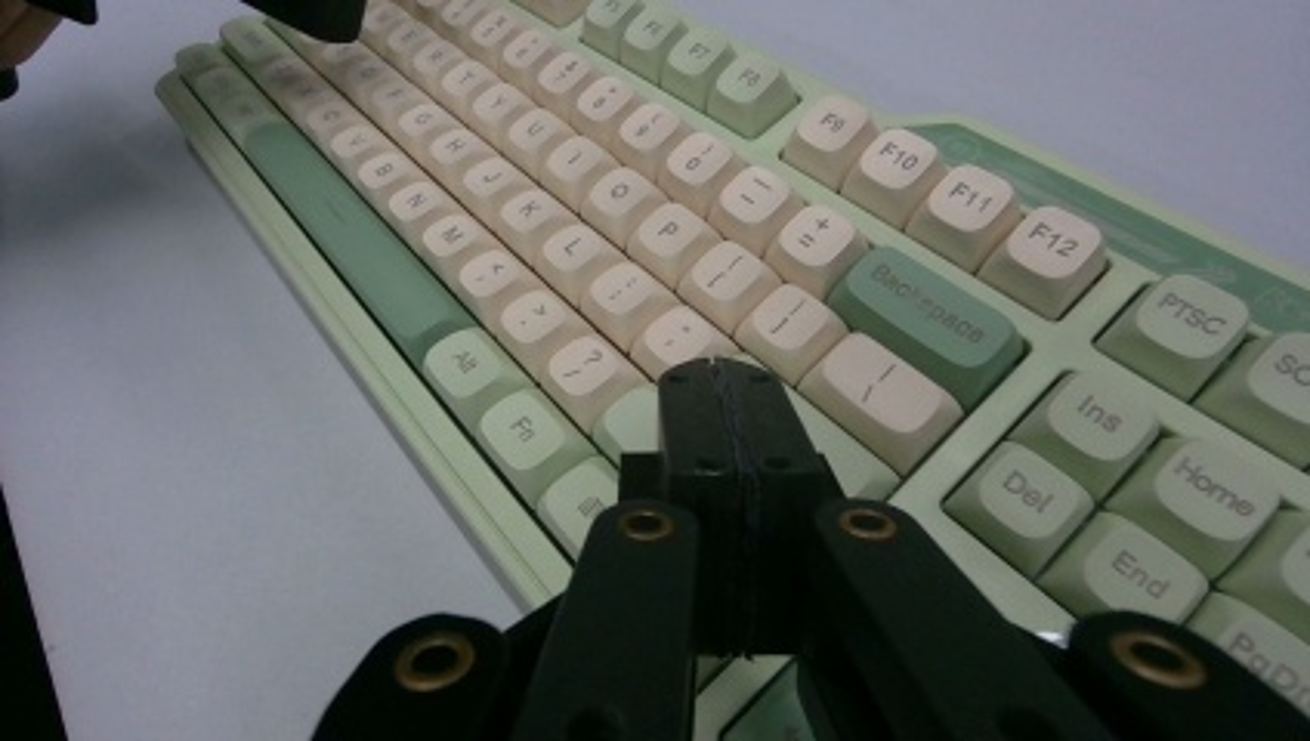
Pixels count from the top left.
Question: How far away from the viewer does the Backspace key at (925, 325) sit?
Answer: 5.2 inches

Question: With the gripper opened to 2 inches, will the Backspace key at (925, 325) fit between the fingers? Reply YES or NO.
Answer: YES

Question: How big is the Backspace key at (925, 325) along its longest side?
Answer: 1.4 inches

